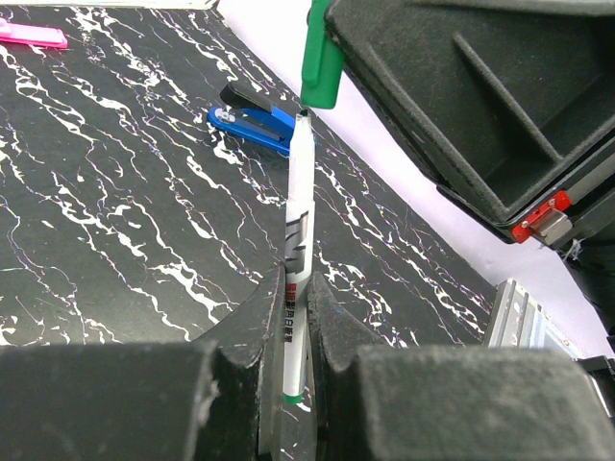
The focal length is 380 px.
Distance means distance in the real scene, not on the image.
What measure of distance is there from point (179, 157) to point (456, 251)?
0.457 metres

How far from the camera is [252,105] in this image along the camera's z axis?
18.80 inches

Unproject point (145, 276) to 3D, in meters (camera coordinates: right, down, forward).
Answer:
(-0.137, 0.038, 0.331)

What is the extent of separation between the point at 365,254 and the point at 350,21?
417mm

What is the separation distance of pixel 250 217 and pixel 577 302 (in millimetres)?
546

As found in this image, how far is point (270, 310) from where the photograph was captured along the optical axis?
0.329 ft

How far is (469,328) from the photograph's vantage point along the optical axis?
1.691ft

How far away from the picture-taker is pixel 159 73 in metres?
0.502

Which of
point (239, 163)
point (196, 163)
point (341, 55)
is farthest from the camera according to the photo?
point (239, 163)

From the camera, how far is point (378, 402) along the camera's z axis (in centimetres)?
3.0

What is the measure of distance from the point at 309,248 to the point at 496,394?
105mm

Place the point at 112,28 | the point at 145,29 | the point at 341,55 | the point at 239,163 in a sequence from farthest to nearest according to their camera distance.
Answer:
the point at 145,29 → the point at 112,28 → the point at 239,163 → the point at 341,55

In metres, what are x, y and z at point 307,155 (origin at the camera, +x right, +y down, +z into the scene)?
(0.002, -0.025, 0.121)

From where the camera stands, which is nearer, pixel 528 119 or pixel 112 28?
pixel 528 119

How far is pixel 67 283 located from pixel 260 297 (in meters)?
0.253

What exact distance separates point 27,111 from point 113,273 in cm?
19.5

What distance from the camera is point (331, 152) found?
60.1 cm

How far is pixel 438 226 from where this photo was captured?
631mm

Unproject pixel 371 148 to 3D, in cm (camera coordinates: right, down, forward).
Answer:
(12.3, -14.7, 66.0)

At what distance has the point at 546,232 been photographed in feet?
0.374

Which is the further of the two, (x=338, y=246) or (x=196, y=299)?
(x=338, y=246)

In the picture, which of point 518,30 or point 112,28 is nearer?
point 518,30

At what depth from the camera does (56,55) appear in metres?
0.429
